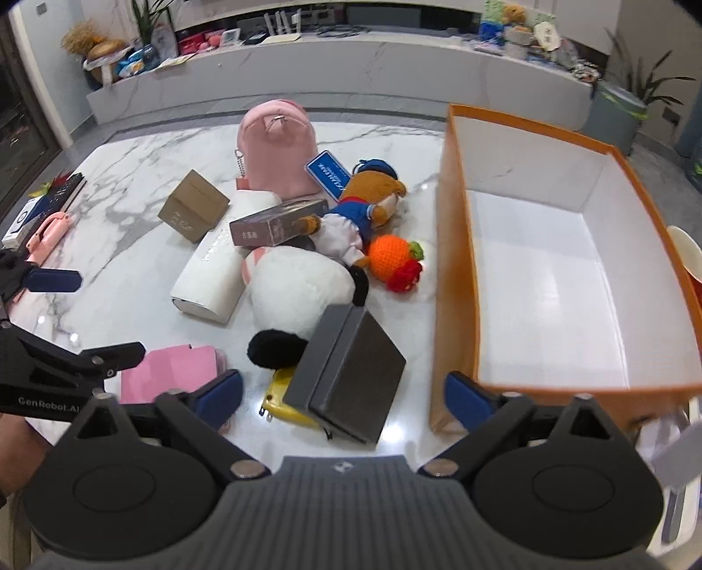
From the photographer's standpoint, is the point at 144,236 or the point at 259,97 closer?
the point at 144,236

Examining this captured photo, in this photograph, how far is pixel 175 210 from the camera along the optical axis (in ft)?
1.015

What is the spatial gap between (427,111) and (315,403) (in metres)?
1.535

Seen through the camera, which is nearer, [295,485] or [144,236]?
[295,485]

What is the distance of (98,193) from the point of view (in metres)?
0.464

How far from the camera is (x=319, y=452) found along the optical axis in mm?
233

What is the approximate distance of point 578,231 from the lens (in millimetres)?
342

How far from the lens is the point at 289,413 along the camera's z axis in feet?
0.767

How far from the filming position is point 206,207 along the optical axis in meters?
0.320

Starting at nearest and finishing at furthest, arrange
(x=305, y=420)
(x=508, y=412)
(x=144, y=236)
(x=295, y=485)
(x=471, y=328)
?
(x=295, y=485), (x=508, y=412), (x=471, y=328), (x=305, y=420), (x=144, y=236)

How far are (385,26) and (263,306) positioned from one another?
1889mm

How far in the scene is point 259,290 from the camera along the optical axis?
0.788 ft

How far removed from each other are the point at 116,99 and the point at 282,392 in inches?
100.57

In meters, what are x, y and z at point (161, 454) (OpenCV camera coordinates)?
(-0.038, 0.033, 0.054)

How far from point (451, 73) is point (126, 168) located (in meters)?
1.455

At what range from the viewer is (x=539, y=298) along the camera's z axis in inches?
11.58

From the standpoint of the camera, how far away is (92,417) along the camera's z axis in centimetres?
6.4

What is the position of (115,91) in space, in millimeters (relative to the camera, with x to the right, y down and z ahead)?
(-1618, -1435, 1536)

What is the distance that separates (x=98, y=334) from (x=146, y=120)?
2027mm

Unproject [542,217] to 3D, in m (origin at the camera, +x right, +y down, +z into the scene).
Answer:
(0.249, -0.099, 0.355)

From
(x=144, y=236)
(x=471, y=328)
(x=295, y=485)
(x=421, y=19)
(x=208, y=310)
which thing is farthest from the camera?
(x=421, y=19)

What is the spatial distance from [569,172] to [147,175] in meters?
0.640

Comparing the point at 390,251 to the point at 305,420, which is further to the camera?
the point at 390,251
